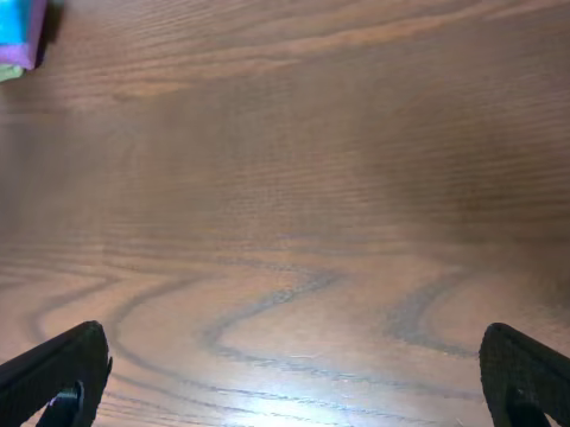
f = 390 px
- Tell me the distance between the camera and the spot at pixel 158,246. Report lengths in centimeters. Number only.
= 32.3
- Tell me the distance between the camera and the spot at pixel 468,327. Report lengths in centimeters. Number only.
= 22.2
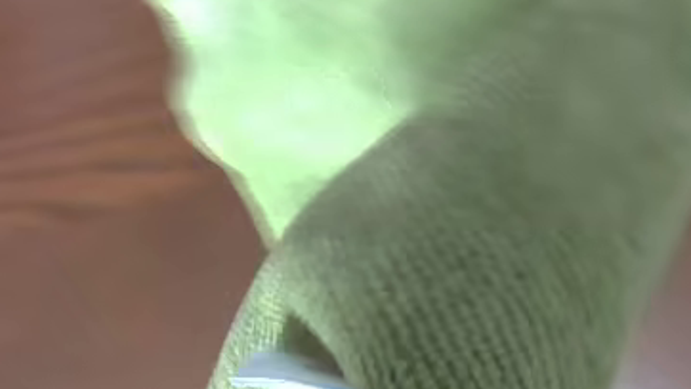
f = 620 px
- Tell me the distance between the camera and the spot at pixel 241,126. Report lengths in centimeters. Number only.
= 25.0
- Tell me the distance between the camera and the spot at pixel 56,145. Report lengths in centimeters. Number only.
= 30.0
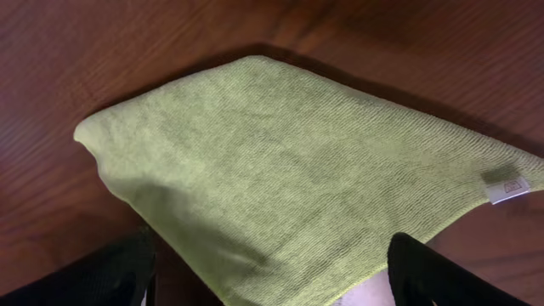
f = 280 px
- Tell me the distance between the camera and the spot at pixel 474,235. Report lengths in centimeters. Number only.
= 21.6
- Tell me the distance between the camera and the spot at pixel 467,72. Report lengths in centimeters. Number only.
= 20.1
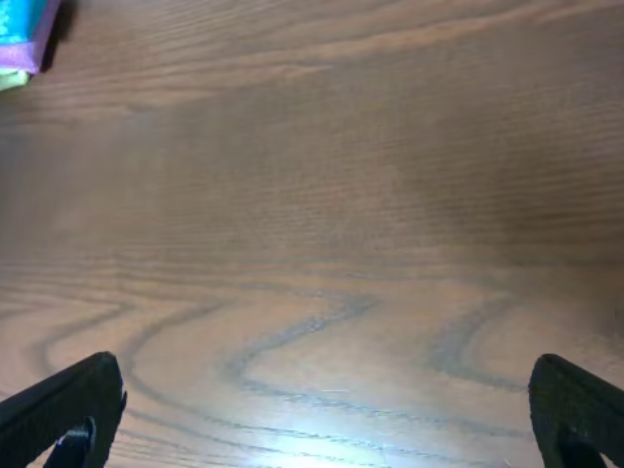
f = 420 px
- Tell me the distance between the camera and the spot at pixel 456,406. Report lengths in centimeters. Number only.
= 22.6
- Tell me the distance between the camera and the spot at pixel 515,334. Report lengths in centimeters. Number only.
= 22.4
